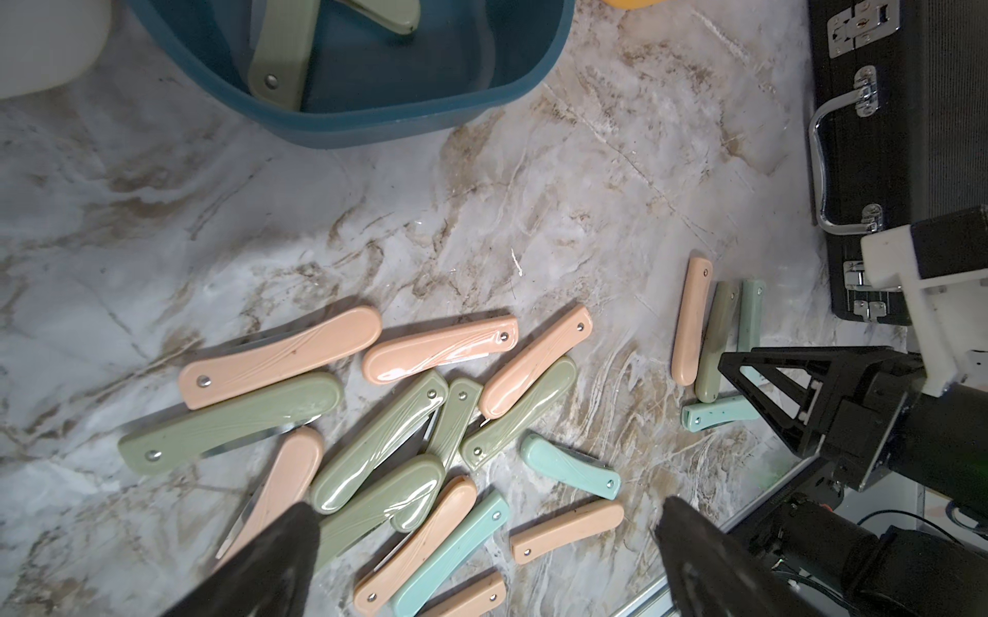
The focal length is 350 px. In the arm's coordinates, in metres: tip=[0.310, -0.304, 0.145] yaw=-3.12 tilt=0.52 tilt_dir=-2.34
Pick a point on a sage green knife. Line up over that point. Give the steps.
Sage green knife: at (481, 446)
Where the gripper would land: (410, 389)
Error right in the image: about 0.045 m
Error up in the image: about -0.041 m
Image right, in the arm's axes = (cos(yaw), sin(yaw)) = (cos(-3.12), sin(-3.12)) = (-1.000, -0.022)
Image up, in the arm's axes = (-sin(yaw), cos(yaw)) = (0.022, -1.000)
Move = error right * image right + error up * image up = 0.045 * (-1.000, -0.022) + (-0.041) * (0.022, -1.000) = (-0.046, 0.040) m
New position = tip + move = (0.310, -0.304) + (-0.046, 0.040) = (0.264, -0.264) m
Length of the move = sqrt((-0.046)^2 + 0.040^2) = 0.061 m
Lined up before moving (within 0.02 m)? 0.061 >= 0.02, so no
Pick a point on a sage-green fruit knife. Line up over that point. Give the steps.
Sage-green fruit knife: at (265, 412)
Where the gripper would land: (410, 389)
Error right in the image: about -0.074 m
Error up in the image: about -0.002 m
Image right, in the arm's axes = (cos(yaw), sin(yaw)) = (cos(-3.12), sin(-3.12)) = (-1.000, -0.022)
Image up, in the arm's axes = (-sin(yaw), cos(yaw)) = (0.022, -1.000)
Move = error right * image right + error up * image up = -0.074 * (-1.000, -0.022) + (-0.002) * (0.022, -1.000) = (0.074, 0.004) m
New position = tip + move = (0.310, -0.304) + (0.074, 0.004) = (0.384, -0.300) m
Length of the move = sqrt(0.074^2 + 0.004^2) = 0.074 m
Lined up before moving (within 0.02 m)? 0.074 >= 0.02, so no
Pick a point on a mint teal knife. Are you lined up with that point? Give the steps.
Mint teal knife: at (571, 468)
Where the gripper would land: (410, 389)
Error right in the image: about 0.116 m
Error up in the image: about -0.069 m
Image right, in the arm's axes = (cos(yaw), sin(yaw)) = (cos(-3.12), sin(-3.12)) = (-1.000, -0.022)
Image up, in the arm's axes = (-sin(yaw), cos(yaw)) = (0.022, -1.000)
Move = error right * image right + error up * image up = 0.116 * (-1.000, -0.022) + (-0.069) * (0.022, -1.000) = (-0.118, 0.066) m
New position = tip + move = (0.310, -0.304) + (-0.118, 0.066) = (0.192, -0.238) m
Length of the move = sqrt((-0.118)^2 + 0.066^2) = 0.135 m
Lined up (within 0.02 m)? 0.135 >= 0.02, so no
